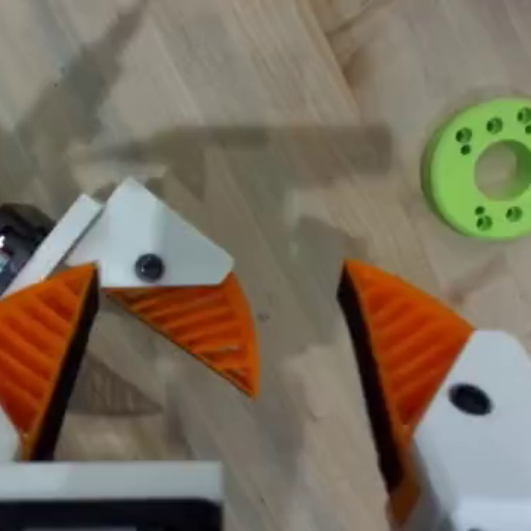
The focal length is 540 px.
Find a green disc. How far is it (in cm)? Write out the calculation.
Location: (511, 120)
Opposite edges: (498, 99), (498, 238)
Apparent size = 238 - 99 = 139 px
True size: about 8.5 cm
Depth = focal length * true size / apparent size = 540 * 8.5 / 139 = 33.0 cm
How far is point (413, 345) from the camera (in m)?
0.135
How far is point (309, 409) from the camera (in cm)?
38.8
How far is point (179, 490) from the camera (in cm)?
9.3
